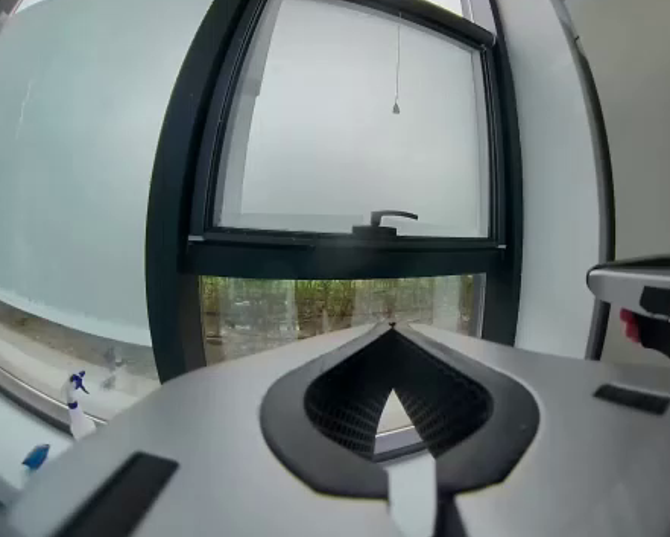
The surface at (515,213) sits 55.8 centimeters from the camera.
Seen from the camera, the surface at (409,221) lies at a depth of 61.6 centimeters.
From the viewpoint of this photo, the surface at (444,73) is 54.8 centimeters away.
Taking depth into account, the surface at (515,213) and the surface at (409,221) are 35.5 centimeters apart.
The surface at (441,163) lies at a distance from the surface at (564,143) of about 38.4 centimeters.
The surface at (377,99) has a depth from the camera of 54.0 centimeters.
